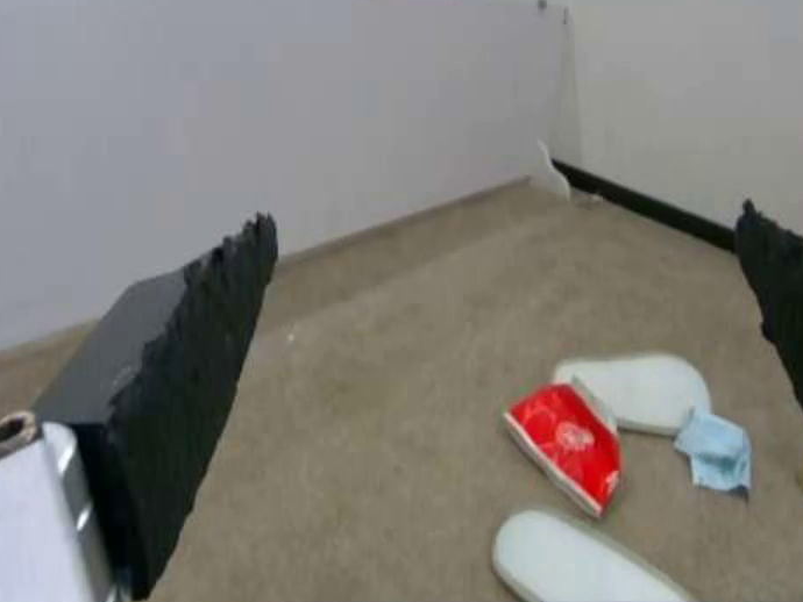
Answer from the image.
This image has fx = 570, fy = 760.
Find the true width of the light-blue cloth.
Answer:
10 cm
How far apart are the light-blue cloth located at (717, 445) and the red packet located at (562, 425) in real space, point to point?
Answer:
23 cm
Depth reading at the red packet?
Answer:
75 cm
